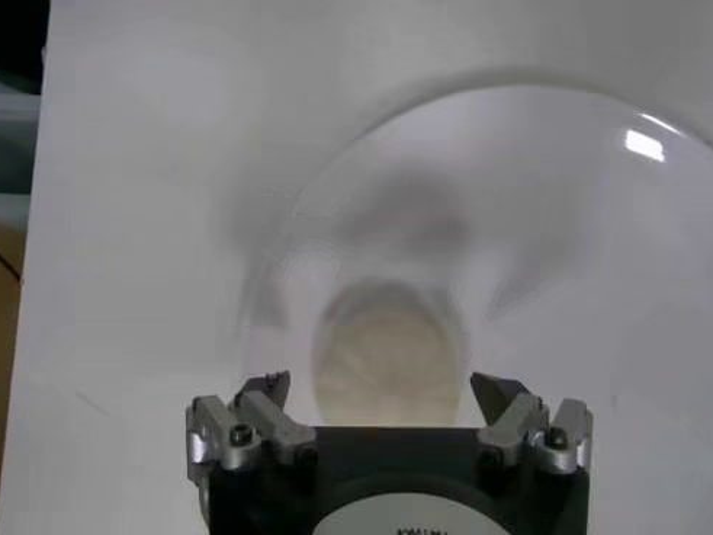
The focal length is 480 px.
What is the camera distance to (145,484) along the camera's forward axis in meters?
0.273

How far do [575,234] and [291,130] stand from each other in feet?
0.586

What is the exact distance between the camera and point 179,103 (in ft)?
0.939

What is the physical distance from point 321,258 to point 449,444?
13.3cm

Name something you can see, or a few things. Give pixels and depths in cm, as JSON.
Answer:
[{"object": "baozi", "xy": [386, 352], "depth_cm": 27.1}, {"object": "plate", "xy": [587, 220], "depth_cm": 27.5}]

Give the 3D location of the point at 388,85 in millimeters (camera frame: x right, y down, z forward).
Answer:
(19, -110, 286)

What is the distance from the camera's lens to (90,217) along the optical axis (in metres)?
0.283

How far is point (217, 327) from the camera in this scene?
27.8 cm

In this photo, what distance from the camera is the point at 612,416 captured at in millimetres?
272

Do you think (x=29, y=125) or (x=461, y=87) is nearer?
(x=461, y=87)

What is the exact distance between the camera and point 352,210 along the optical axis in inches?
10.30

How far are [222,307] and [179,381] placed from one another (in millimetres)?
50

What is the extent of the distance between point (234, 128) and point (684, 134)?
255mm

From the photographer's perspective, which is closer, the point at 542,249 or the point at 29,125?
the point at 542,249

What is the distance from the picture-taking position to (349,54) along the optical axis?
287 millimetres

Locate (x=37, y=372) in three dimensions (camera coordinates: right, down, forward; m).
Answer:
(-0.187, 0.062, 0.277)

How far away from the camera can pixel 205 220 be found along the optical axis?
282mm
